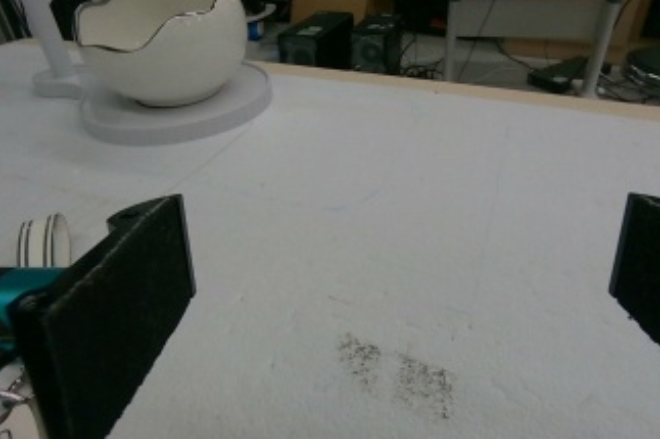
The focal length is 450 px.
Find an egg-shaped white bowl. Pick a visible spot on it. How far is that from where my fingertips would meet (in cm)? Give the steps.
Where the fingertips would meet: pixel (388, 219), depth: about 11.2 cm
Egg-shaped white bowl: pixel (162, 35), depth: about 31.8 cm
Forward = object depth - fingertip depth = 31.8 - 11.2 = 20.6 cm
Right of the fingertips: about -14.6 cm
Down from the fingertips: about -12.0 cm
Distance = sqrt(forward^2 + right^2 + down^2) = sqrt(20.6^2 + (-14.6)^2 + (-12.0)^2) = 28.0 cm
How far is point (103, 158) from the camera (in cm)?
33.4
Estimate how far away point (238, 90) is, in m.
0.397
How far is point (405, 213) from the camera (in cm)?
26.6
